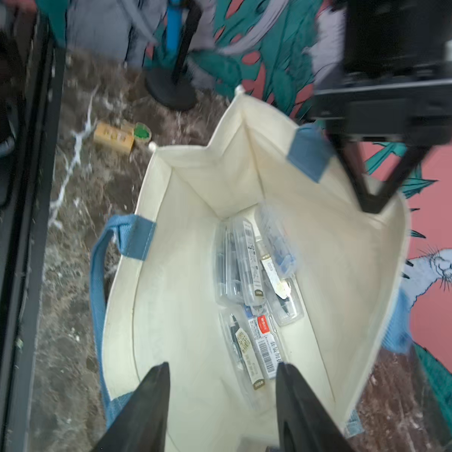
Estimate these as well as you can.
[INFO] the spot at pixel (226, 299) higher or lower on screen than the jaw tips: higher
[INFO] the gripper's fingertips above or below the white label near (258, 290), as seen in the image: below
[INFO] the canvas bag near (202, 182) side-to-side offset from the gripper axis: left by 2.5 cm
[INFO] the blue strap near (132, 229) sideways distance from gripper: left by 8.4 cm
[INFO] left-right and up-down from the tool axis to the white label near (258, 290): right by 5.4 cm, down by 15.8 cm
